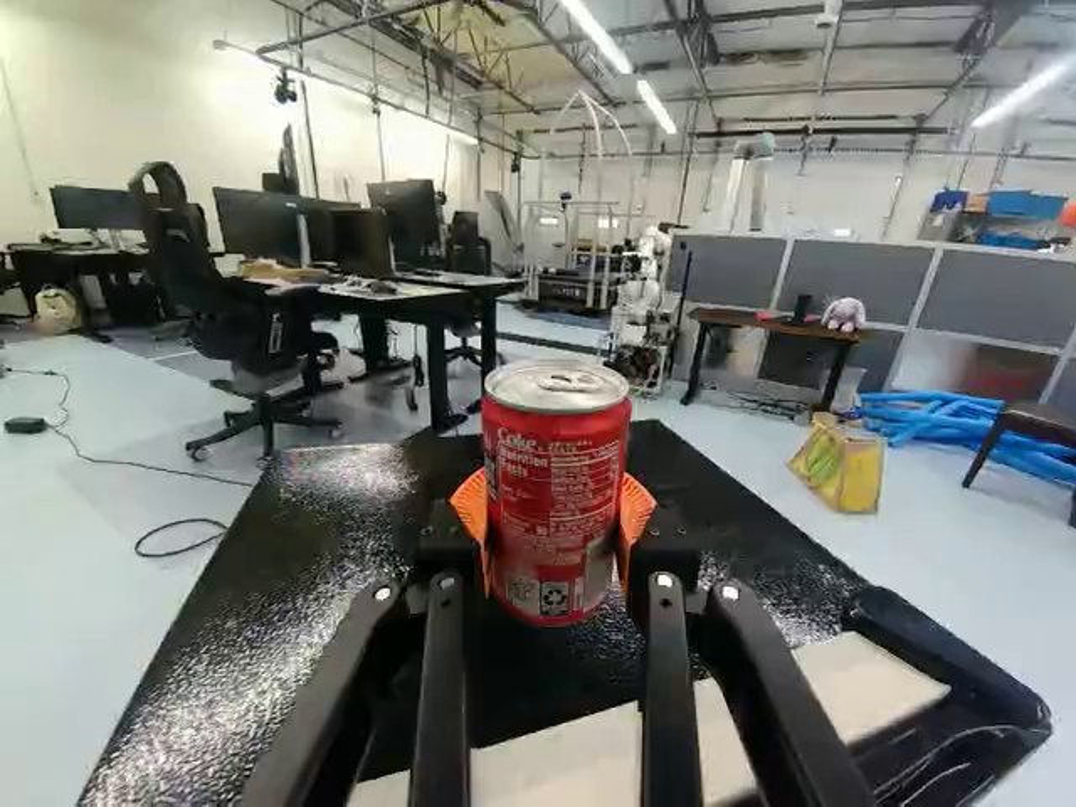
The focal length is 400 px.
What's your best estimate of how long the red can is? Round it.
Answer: 11 centimetres
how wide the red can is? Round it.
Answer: 5 centimetres
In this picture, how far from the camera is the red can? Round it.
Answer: 14 centimetres
